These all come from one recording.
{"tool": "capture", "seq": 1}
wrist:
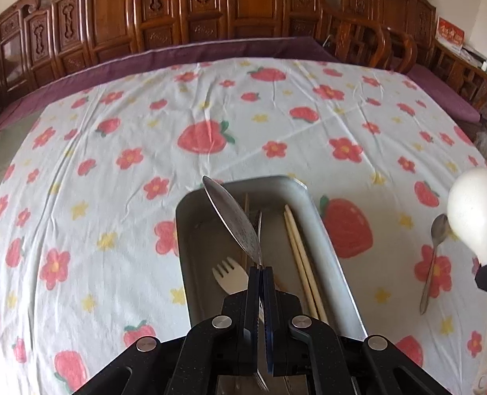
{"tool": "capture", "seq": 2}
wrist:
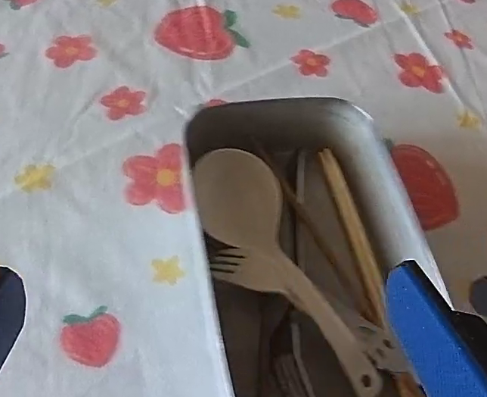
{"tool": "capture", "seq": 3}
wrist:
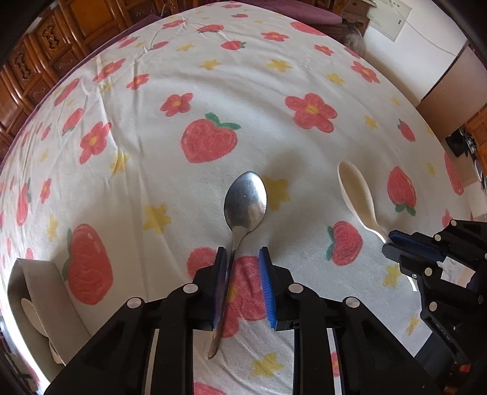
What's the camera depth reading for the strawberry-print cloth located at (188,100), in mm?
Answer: Close to 164 millimeters.
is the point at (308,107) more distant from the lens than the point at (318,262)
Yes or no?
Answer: yes
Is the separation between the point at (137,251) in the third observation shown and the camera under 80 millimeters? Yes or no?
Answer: no
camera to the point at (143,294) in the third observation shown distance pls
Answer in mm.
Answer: The point at (143,294) in the third observation shown sits about 121 millimeters away.
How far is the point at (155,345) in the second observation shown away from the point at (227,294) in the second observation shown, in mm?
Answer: About 52 millimeters.
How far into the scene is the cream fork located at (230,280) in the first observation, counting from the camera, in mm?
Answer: Maybe 199 millimeters.
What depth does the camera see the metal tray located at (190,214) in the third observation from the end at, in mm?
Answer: It's 227 millimeters away.
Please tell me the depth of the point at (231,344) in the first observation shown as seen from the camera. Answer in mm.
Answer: Estimated at 71 millimeters.
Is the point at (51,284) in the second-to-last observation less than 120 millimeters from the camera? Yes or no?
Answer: no
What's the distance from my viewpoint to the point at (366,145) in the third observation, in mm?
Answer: Looks like 153 millimeters.
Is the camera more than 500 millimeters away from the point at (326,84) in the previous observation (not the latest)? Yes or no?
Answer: no
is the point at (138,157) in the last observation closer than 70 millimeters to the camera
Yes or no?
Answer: no
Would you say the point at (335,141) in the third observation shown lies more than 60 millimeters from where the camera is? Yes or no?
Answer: yes
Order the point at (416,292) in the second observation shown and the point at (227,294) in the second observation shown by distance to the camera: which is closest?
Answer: Closer: the point at (416,292) in the second observation shown
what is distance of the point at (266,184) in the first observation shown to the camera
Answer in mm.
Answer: 232 millimeters from the camera.
